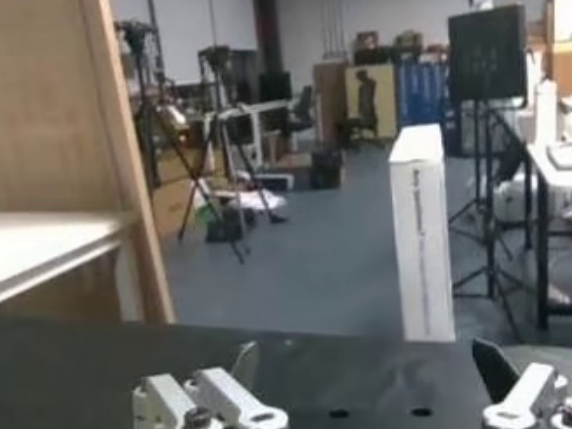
Is the separation between the spot at pixel (424, 316) and the camera under 3 m?
1) Yes 2) No
=> 1
Is the spot at pixel (361, 206) or is the spot at pixel (394, 79) the farther one from the camera?
1) the spot at pixel (361, 206) 2) the spot at pixel (394, 79)
=> 2
What's the depth of the spot at pixel (194, 9) in this frame?
1) 10.32 m 2) 6.86 m
=> 2
Which of the spot at pixel (260, 35) and the spot at pixel (503, 16) is at the greater distance from the camera?
1) the spot at pixel (503, 16) 2) the spot at pixel (260, 35)
=> 2
How far off is the spot at pixel (394, 79) from the spot at pixel (503, 16)?
1) 11.95 m 2) 5.57 m 3) 8.16 m 4) 17.50 m
=> 2
I want to know how far the spot at pixel (260, 35) is from the spot at pixel (361, 206).
1) 26.63 m 2) 7.62 m 3) 4.08 m 4) 14.24 m
=> 3
Say the depth of the spot at pixel (358, 215).
1) 4.36 m 2) 1.55 m 3) 3.09 m 4) 2.18 m
=> 1
